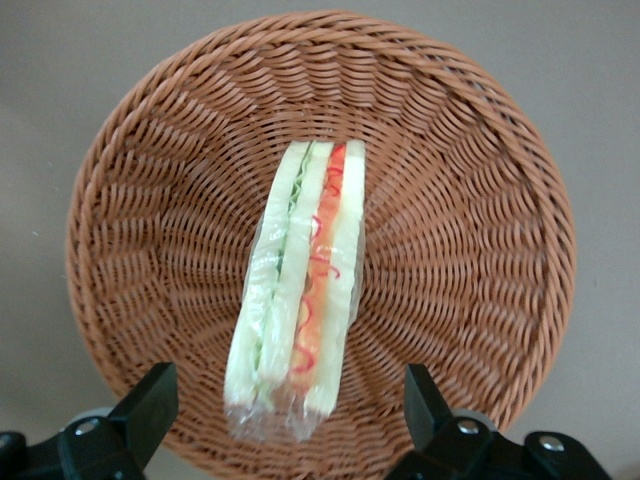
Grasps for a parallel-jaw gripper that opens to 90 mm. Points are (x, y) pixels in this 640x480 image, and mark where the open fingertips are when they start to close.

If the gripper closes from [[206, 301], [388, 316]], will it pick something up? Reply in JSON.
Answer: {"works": true}

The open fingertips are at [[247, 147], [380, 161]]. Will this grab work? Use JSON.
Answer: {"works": false, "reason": "off_balance"}

